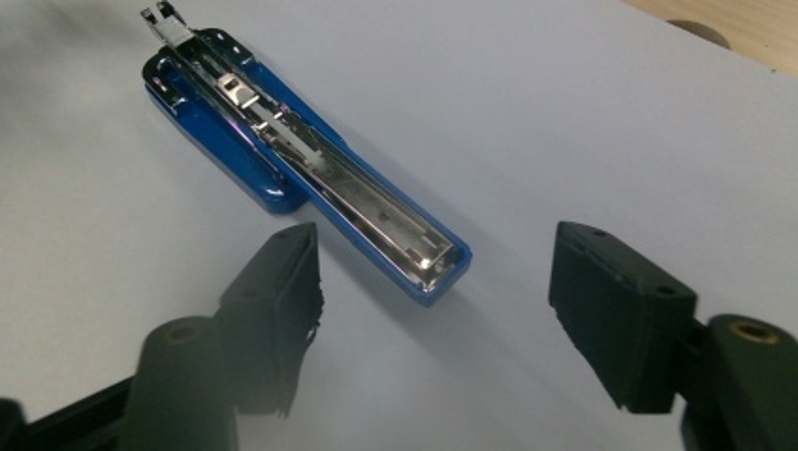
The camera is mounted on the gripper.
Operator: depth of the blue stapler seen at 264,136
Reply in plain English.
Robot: 17.3 centimetres from the camera.
